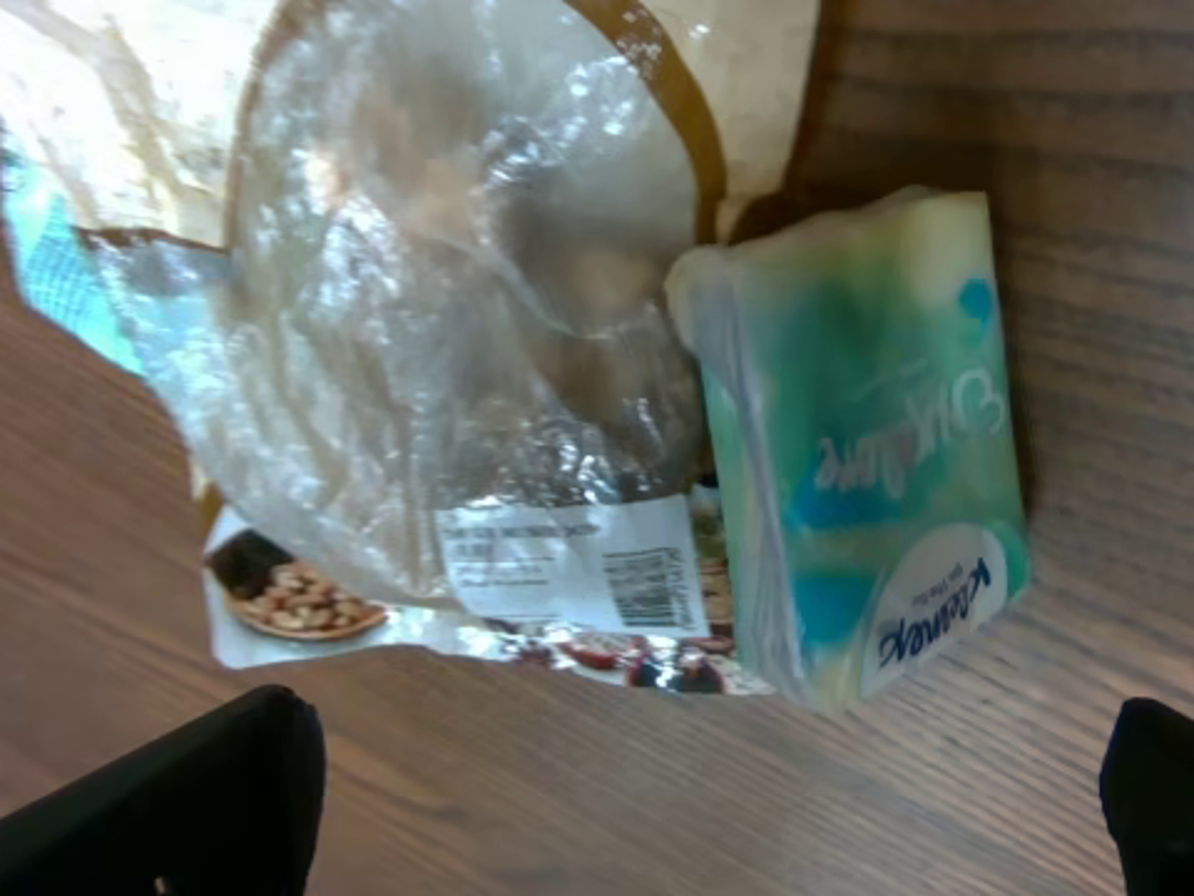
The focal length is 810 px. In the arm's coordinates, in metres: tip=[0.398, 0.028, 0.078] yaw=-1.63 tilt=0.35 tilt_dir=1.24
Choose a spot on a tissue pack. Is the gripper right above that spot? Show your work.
Tissue pack: pixel (864, 449)
Going straight down, the gripper lands at: (769, 596)
Offset right in the picture: about 0.012 m
Offset up in the picture: about 0.022 m
Picture right, in the arm's axes = (cos(yaw), sin(yaw)) = (cos(-1.63), sin(-1.63)) = (-0.059, -0.998)
Picture up, in the arm's axes = (-sin(yaw), cos(yaw)) = (0.998, -0.059)
Move = offset right * picture right + offset up * picture up = 0.012 * (-0.059, -0.998) + 0.022 * (0.998, -0.059) = (0.021, -0.013) m
Target = tip + move = (0.398, 0.028) + (0.021, -0.013) = (0.419, 0.015) m
Length of the move = sqrt(0.021^2 + (-0.013)^2) = 0.025 m
Lined up (within 0.02 m)? 0.025 >= 0.02, so no
